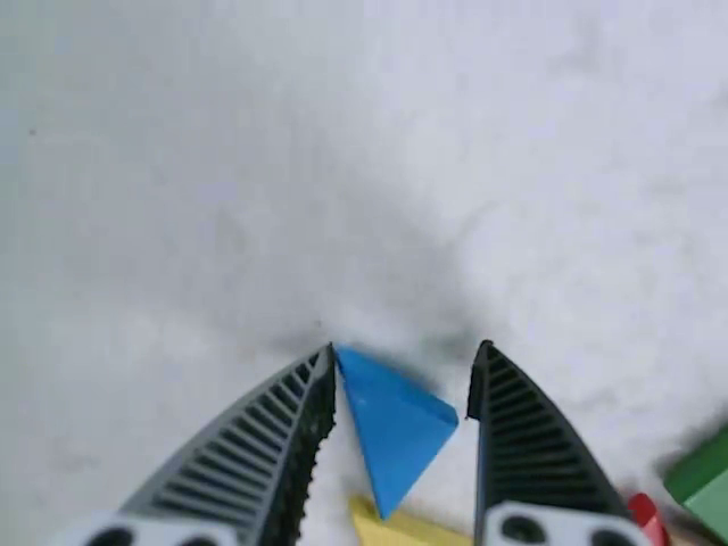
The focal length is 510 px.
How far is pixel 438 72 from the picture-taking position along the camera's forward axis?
104mm

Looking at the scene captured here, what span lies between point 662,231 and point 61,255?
134 millimetres

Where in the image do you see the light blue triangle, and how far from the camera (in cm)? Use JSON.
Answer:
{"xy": [393, 427], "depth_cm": 11.8}

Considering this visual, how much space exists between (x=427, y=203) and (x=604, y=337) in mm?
54

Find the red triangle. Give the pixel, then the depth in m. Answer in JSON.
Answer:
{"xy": [650, 513], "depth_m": 0.131}

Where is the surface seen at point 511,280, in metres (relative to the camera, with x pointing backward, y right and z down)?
(-0.118, 0.034, 0.002)

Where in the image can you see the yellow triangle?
(397, 532)

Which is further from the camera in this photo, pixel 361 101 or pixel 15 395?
pixel 15 395

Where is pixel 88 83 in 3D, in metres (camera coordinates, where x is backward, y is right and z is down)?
(-0.104, -0.055, -0.038)

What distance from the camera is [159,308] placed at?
11.9 centimetres

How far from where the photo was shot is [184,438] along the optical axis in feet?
0.427

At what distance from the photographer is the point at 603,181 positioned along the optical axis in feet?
0.365

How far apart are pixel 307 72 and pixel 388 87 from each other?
1.6cm

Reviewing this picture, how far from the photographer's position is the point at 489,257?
11.6 centimetres

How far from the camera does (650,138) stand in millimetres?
108

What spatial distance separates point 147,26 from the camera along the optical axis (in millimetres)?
100

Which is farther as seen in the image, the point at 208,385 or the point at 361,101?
the point at 208,385

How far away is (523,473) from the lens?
0.277 feet

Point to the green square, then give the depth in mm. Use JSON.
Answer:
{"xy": [700, 485], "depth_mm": 127}

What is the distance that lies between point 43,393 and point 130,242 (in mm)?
46

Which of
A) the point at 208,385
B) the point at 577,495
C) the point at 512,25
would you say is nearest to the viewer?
the point at 577,495
